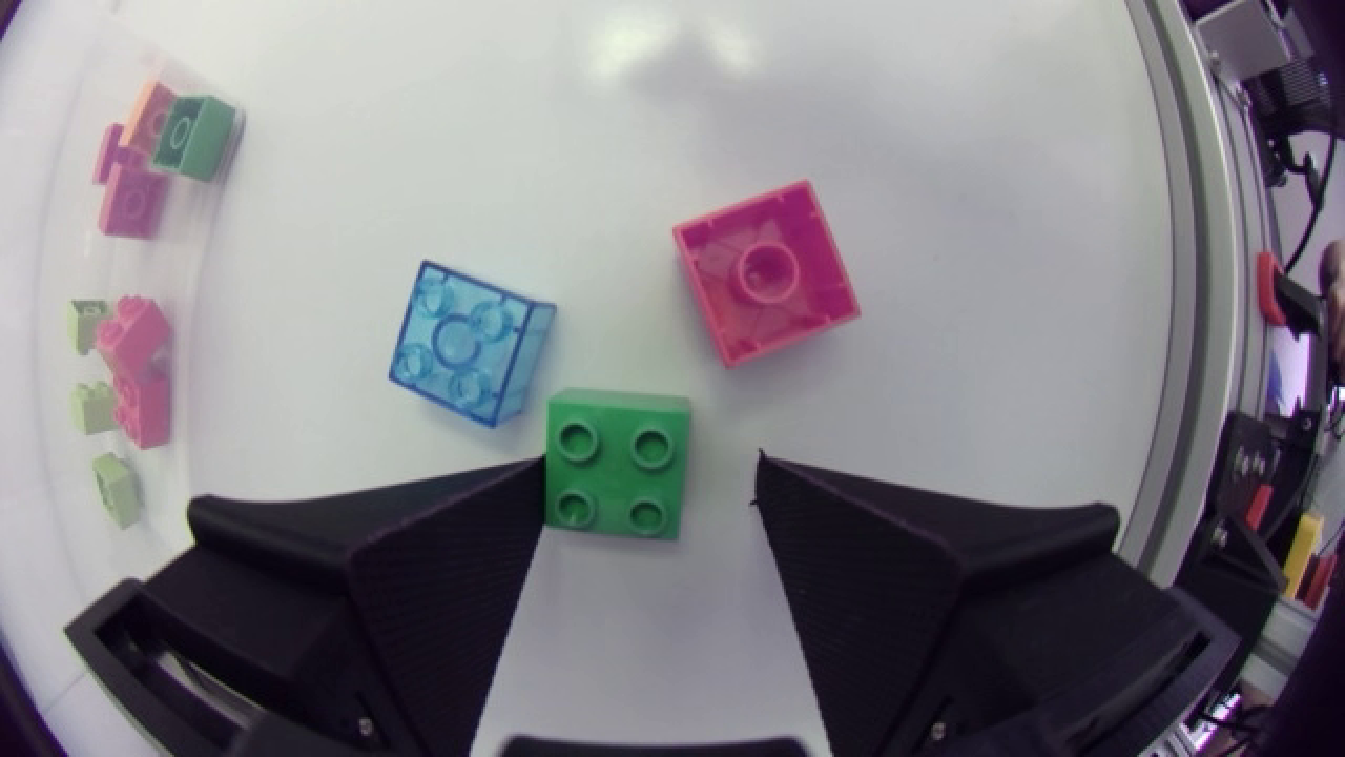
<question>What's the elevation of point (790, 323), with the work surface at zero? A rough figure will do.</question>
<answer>Its height is 19mm.</answer>
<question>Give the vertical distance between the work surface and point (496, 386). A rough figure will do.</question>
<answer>Its height is 18mm.</answer>
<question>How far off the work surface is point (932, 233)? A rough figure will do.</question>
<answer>It's 0mm up.</answer>
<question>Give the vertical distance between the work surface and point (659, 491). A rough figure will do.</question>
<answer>Its height is 19mm.</answer>
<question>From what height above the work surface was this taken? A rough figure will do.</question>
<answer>The camera is at 119mm.</answer>
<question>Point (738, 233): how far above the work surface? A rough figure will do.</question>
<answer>Its height is 18mm.</answer>
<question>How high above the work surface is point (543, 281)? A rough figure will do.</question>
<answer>It's 0mm up.</answer>
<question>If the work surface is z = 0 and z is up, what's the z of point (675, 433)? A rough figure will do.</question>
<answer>Its height is 19mm.</answer>
